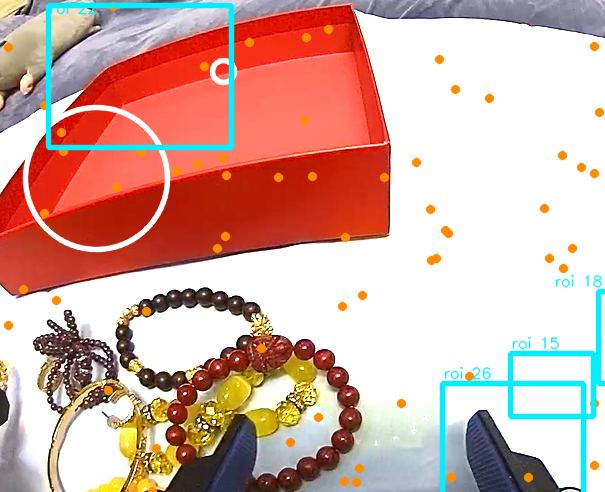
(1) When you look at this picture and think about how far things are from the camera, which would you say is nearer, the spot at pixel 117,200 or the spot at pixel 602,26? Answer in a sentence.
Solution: In the comparison between the spot at pixel 117,200 and the spot at pixel 602,26, the closer to the camera is the spot at pixel 117,200.
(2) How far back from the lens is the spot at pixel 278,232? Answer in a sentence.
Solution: Relative to the camera, the spot at pixel 278,232 sits at a depth of 180 millimeters.
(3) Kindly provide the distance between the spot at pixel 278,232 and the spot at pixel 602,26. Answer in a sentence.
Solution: The actual distance between the spot at pixel 278,232 and the spot at pixel 602,26 is close to 1007 millimeters.
